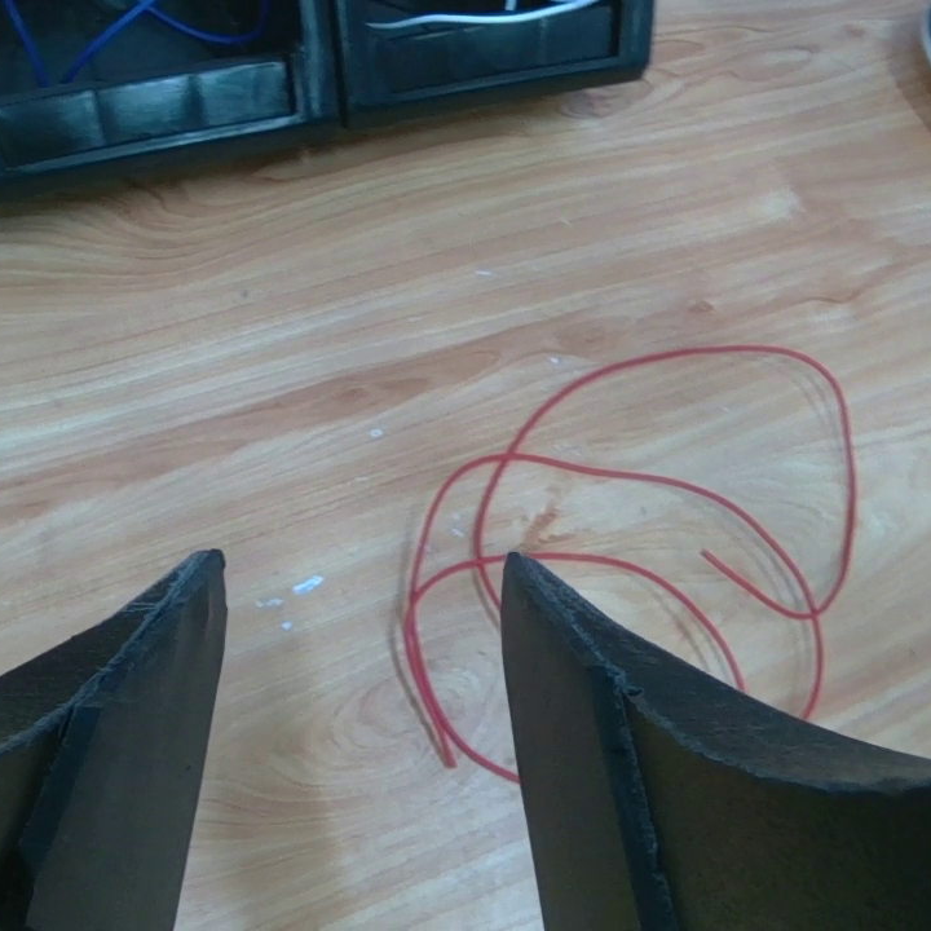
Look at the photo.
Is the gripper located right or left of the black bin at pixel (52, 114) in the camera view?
right
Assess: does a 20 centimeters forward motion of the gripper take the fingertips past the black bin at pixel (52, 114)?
Yes.
